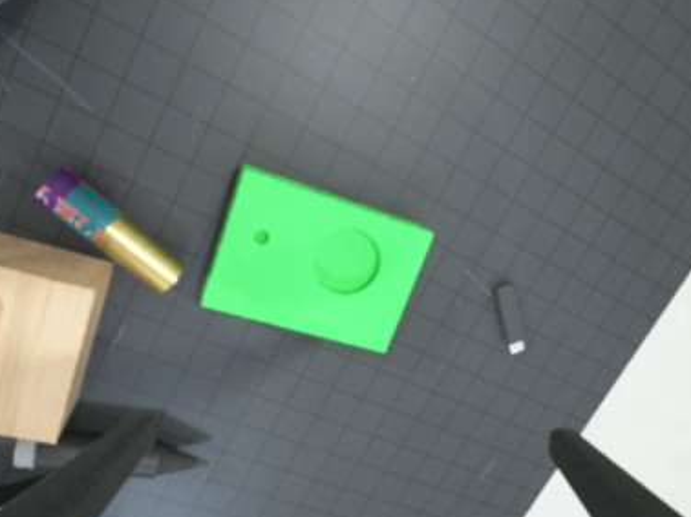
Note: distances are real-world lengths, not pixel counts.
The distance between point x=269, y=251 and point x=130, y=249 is 2.3 inches.
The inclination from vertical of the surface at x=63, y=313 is 90 deg.
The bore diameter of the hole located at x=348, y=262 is 1.3 inches.
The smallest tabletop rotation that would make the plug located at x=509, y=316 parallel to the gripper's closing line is 70 deg.
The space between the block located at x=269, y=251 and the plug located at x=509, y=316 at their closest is 2.2 inches.
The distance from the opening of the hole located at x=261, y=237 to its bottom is 0.2 inches.
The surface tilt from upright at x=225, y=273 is 89 deg.
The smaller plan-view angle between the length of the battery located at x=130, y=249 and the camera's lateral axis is 46 deg.
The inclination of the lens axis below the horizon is 69 deg.
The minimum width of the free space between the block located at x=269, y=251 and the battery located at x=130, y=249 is 0.4 inches.
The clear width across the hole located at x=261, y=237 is 0.3 inches.
